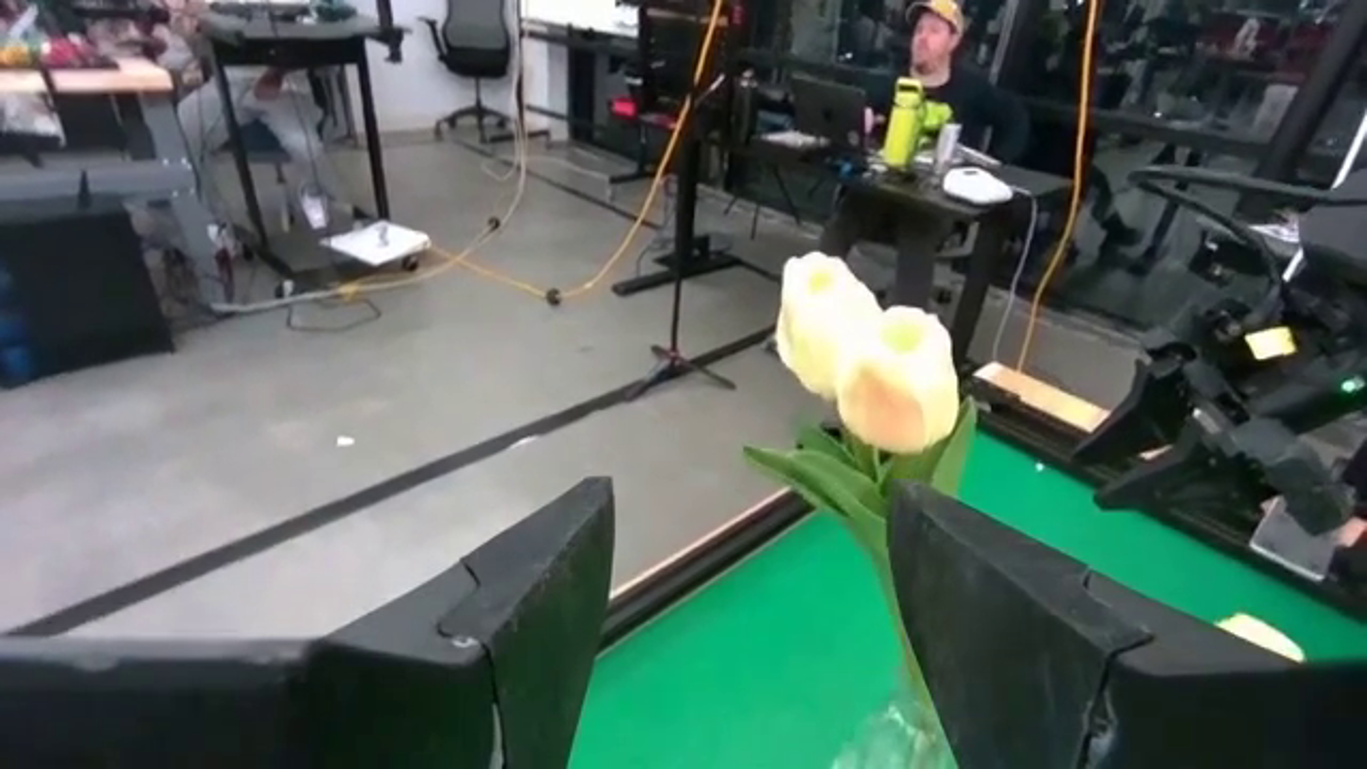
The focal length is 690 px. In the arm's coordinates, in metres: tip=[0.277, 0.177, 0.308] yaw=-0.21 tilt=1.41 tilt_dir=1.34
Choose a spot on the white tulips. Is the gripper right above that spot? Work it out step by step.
White tulips: pixel (868, 374)
Going straight down, the gripper lands: below the image
Offset right in the image ≈ 0.040 m
Offset up in the image ≈ 0.081 m
Image right, in the arm's axes = (cos(yaw), sin(yaw)) = (cos(-0.21), sin(-0.21)) = (0.978, -0.208)
Image up, in the arm's axes = (-sin(yaw), cos(yaw)) = (0.208, 0.978)
Move = offset right × image right + offset up × image up = 0.040 × (0.978, -0.208) + 0.081 × (0.208, 0.978) = (0.056, 0.071) m
Target = tip + move = (0.277, 0.177) + (0.056, 0.071) = (0.333, 0.248) m
Distance to move = √(0.056² + 0.071²) = 0.090 m
Lined up (within 0.02 m)? 0.090 ≥ 0.02, so no
